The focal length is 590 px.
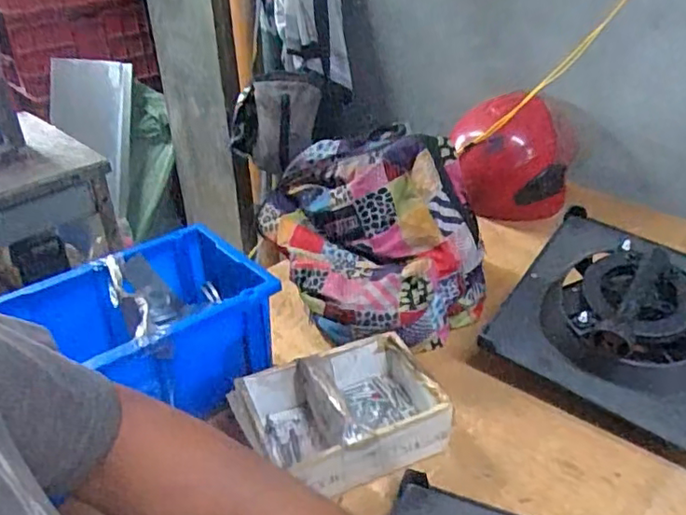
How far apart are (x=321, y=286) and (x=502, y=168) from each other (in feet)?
1.658

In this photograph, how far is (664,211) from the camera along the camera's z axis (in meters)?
1.174

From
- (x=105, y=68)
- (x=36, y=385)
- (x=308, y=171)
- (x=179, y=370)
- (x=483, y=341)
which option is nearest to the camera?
(x=36, y=385)

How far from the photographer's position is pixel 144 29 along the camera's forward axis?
2255 mm

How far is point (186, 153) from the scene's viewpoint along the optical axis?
7.499ft

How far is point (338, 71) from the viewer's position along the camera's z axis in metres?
1.491

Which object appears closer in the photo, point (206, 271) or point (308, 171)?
point (206, 271)

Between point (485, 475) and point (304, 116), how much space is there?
3.702 ft

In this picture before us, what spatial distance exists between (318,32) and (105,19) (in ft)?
3.936

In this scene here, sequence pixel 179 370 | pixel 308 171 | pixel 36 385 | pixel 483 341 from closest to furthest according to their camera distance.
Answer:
pixel 36 385 < pixel 179 370 < pixel 483 341 < pixel 308 171

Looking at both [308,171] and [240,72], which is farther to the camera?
[240,72]

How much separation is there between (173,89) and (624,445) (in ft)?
6.491

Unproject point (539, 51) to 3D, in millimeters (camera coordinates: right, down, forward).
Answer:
(494, -517, 1495)

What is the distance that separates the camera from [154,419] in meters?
0.404

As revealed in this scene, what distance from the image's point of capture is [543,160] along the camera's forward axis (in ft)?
3.711

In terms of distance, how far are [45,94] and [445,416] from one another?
216.3 cm

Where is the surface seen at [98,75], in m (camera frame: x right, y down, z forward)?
(-0.895, -0.667, 2.175)

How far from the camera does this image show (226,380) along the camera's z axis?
2.418 feet

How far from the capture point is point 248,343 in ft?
2.417

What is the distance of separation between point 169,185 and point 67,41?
64.7 centimetres

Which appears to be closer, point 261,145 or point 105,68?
point 261,145

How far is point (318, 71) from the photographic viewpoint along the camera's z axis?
1477 millimetres

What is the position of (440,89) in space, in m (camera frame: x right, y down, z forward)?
(0.260, -0.449, 1.585)
